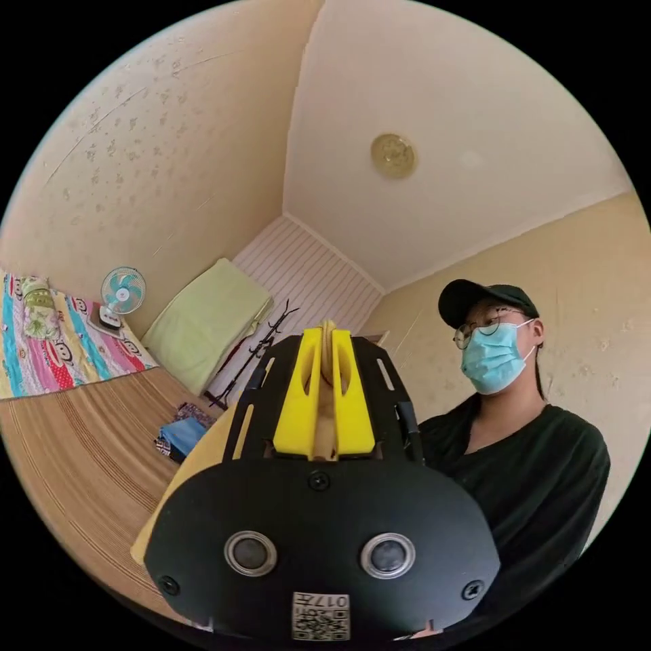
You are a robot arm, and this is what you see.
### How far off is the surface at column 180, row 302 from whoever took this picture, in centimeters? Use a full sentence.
Seen from the camera, the surface at column 180, row 302 lies at a depth of 204.0 cm.

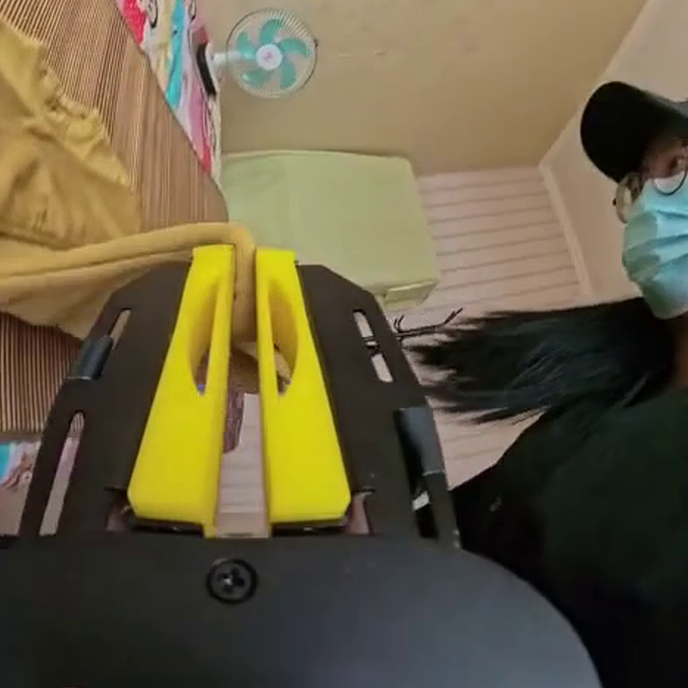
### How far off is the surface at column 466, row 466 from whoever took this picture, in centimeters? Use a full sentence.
Seen from the camera, the surface at column 466, row 466 lies at a depth of 301.3 cm.

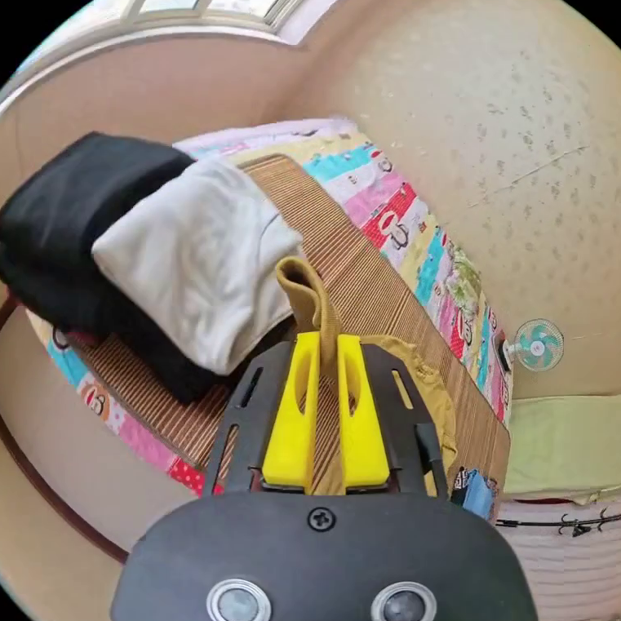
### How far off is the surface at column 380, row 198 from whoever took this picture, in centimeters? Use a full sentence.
Seen from the camera, the surface at column 380, row 198 lies at a depth of 107.9 cm.

